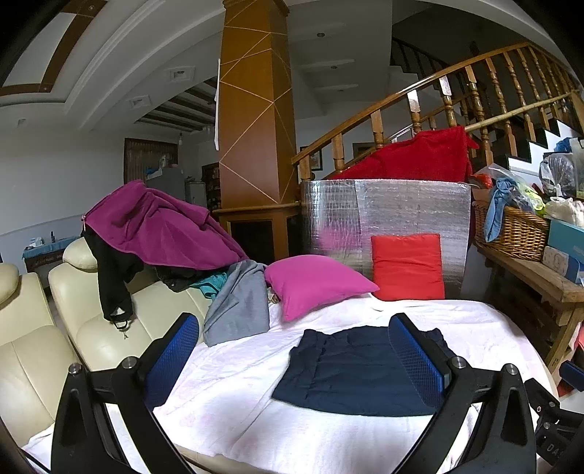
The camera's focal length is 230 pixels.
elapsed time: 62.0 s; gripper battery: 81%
Camera-to-spot at pixel (201, 400) range?
Roughly 46 centimeters.
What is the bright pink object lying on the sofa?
A pillow
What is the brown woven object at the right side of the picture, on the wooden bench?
A wicker basket
What's the straight distance from the spot at pixel (287, 115) over to the spot seen at (160, 226)?
Roughly 101 centimeters in a straight line.
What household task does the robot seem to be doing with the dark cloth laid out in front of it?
Folding
How much larger is the depth of the spot at pixel (287, 115) than that of the spot at pixel (436, 178)?
20 centimeters farther.
Compute the depth of the spot seen at (160, 226) in camera coordinates.
Roughly 69 centimeters from the viewpoint.
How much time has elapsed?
The elapsed time is 62.0 s.
